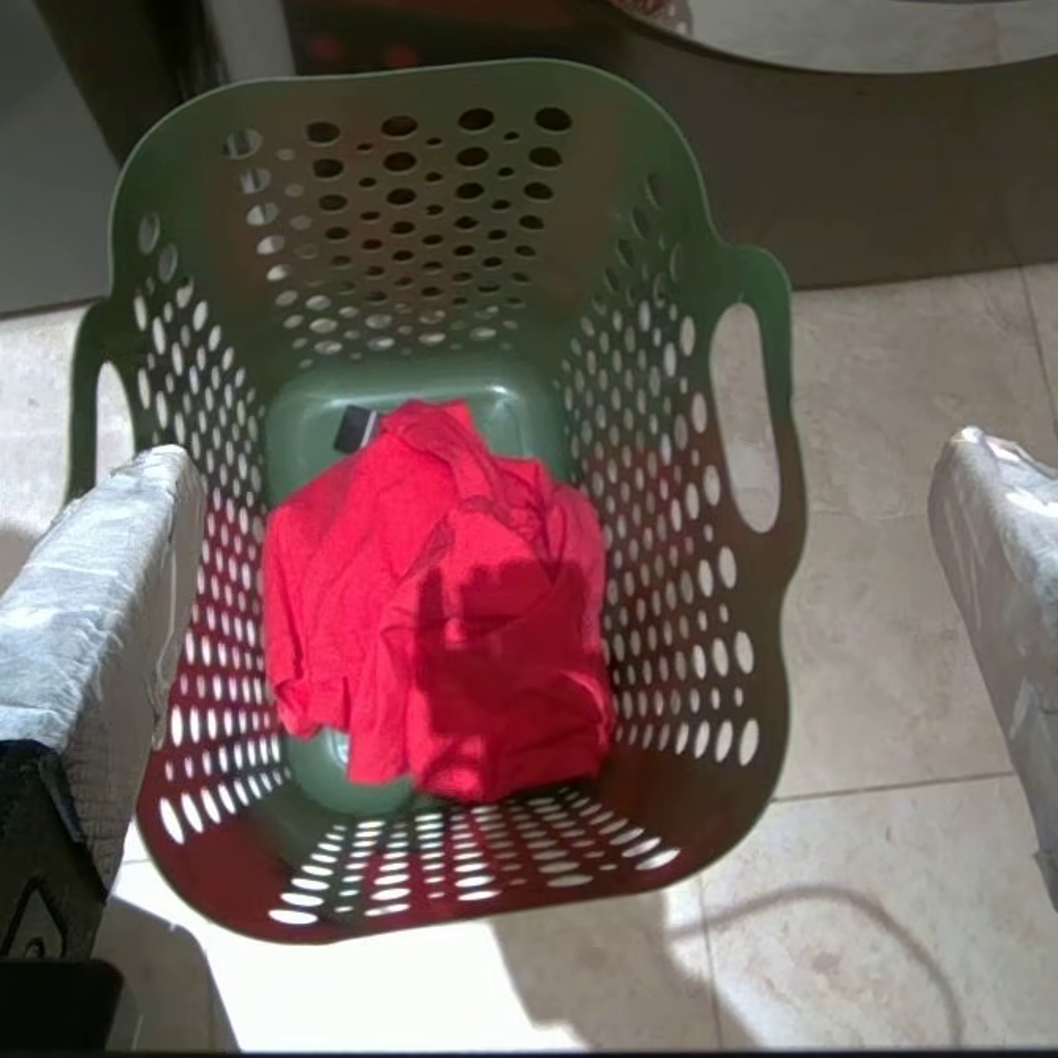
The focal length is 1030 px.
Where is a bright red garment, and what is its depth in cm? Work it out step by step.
Pixel: (438, 598)
Edges: (421, 401), (446, 799)
Size in the image = √((446 - 421)² + (799 - 401)²) = 399 px
Physical size ≈ 26.1 cm
Depth = focal length × physical size / size in the image = 1030 × 26.1 / 399 = 67.4 cm
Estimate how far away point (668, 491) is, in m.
0.530
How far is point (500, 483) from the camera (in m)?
0.654
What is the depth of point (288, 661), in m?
0.651
